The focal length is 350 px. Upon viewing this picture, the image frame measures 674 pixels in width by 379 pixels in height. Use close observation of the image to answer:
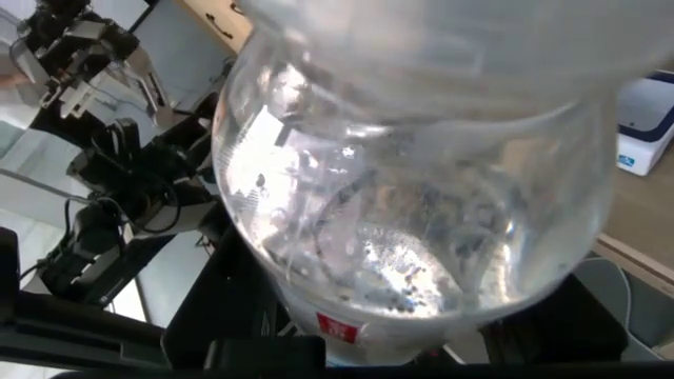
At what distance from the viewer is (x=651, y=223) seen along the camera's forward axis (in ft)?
1.447

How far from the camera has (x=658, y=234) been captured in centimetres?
43.4

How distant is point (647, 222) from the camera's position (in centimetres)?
44.4

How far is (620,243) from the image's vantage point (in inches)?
17.58

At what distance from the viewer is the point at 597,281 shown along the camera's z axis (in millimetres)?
1056

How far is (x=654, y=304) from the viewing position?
97.2 cm
